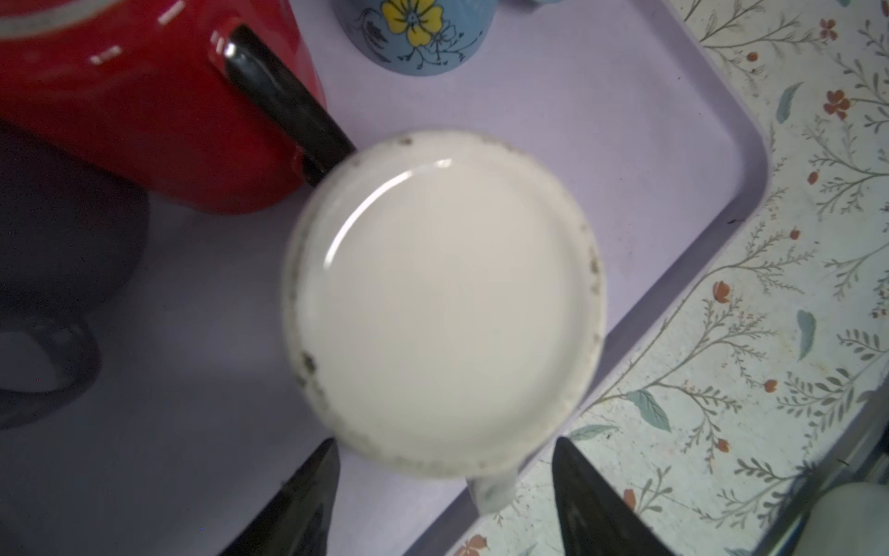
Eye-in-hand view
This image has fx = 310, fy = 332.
I want to touch the white mug near (442, 300). How should I move, in my own frame?
=> right by 0.0cm, up by 6.2cm and back by 1.7cm
I want to touch the blue mug near (418, 37). How should I move, in my own frame?
=> left by 1.0cm, up by 11.4cm and forward by 10.3cm
I want to touch the red mug near (146, 85). How should I move, in my own frame?
=> left by 6.7cm, up by 9.2cm and forward by 2.1cm
I want to touch the tray near (155, 466). How should I move, in my own frame?
=> left by 12.1cm, down by 3.7cm and forward by 2.4cm
